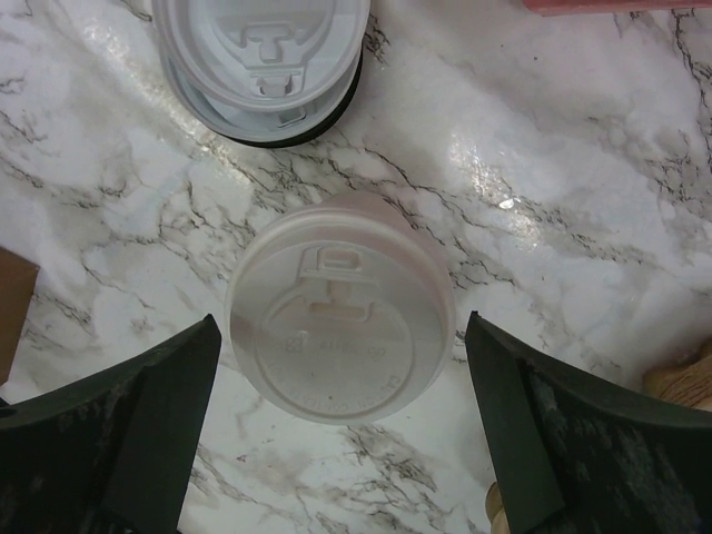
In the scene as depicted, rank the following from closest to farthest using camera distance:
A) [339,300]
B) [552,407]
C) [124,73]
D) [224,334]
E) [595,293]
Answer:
[552,407] → [339,300] → [124,73] → [595,293] → [224,334]

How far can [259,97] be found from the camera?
197 millimetres

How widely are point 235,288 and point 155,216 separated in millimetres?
148

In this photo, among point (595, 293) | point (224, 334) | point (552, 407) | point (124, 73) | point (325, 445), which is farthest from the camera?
point (325, 445)

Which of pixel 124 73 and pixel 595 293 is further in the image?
pixel 595 293

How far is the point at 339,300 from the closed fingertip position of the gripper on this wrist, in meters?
0.010

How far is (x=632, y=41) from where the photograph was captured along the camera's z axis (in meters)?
0.219

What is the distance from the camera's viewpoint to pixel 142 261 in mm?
286

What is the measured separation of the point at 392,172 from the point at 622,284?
0.519ft

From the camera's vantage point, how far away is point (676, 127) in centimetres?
23.3

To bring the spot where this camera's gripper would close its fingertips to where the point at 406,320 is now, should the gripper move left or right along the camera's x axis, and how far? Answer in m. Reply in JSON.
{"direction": "right", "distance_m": 0.023}

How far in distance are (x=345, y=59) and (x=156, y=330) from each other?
0.734 ft

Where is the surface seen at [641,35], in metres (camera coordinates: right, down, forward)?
(0.143, -0.118, 0.218)

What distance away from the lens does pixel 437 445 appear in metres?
0.324

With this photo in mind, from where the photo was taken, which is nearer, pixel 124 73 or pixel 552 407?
pixel 552 407

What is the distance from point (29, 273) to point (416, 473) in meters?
0.311

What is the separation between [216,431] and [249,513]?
0.292 feet

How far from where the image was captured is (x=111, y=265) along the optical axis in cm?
28.8

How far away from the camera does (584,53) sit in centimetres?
22.3

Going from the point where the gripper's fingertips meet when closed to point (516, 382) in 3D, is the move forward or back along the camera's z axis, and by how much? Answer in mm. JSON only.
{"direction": "back", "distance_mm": 48}

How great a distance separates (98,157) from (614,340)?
0.344m

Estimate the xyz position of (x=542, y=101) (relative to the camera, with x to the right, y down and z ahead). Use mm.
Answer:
(98, -90, 233)

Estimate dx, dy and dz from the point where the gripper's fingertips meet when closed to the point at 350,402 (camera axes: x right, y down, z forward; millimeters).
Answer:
(3, 32, 20)

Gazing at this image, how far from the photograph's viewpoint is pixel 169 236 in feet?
0.911

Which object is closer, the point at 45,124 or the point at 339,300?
the point at 339,300

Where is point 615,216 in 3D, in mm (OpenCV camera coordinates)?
(150, -31, 252)

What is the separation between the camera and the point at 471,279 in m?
0.274
